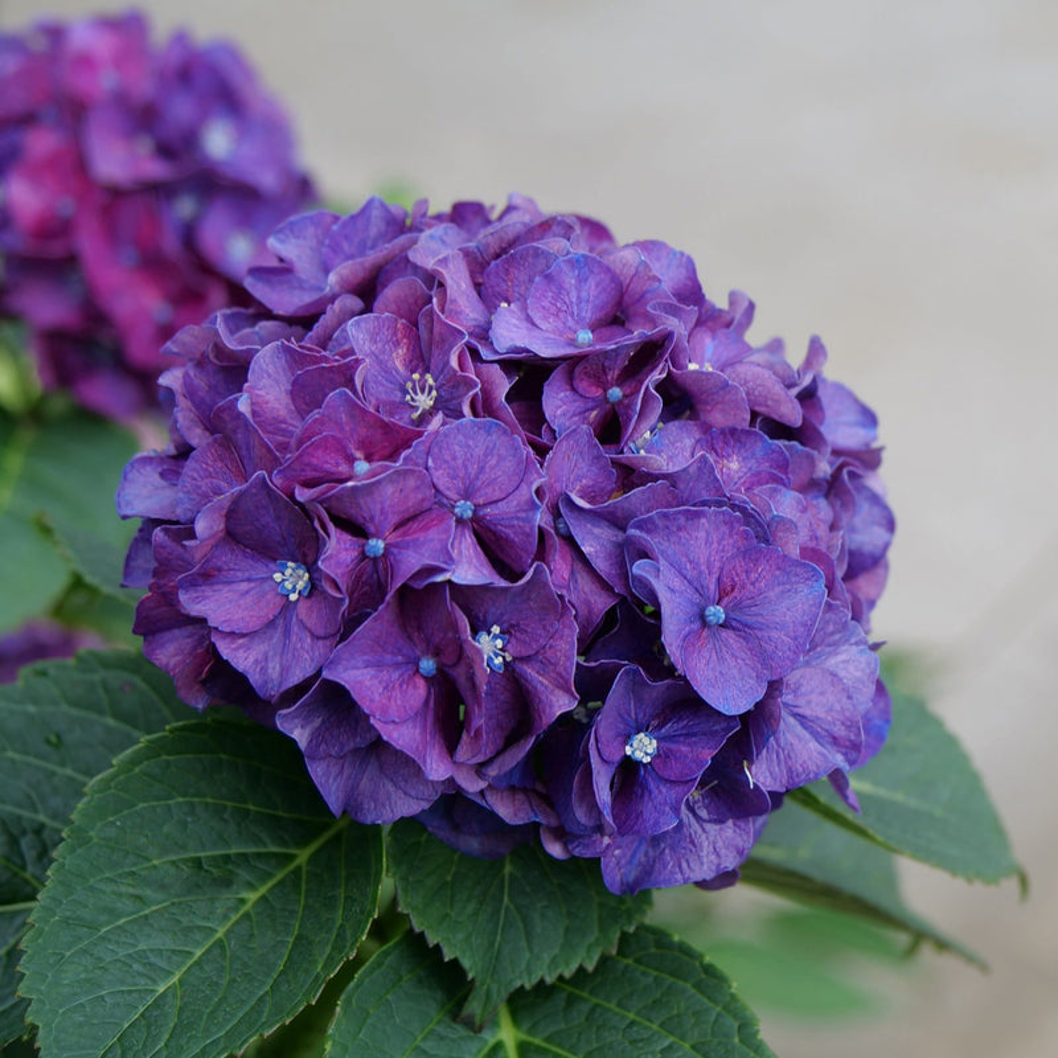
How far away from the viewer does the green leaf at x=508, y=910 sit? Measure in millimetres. 422
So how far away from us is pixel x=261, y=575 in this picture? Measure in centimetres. 39.2
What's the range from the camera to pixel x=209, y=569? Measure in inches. 15.5
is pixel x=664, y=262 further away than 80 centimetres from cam no
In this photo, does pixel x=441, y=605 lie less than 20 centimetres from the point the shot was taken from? no
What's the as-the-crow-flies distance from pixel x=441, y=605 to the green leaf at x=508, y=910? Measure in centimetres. 7.8
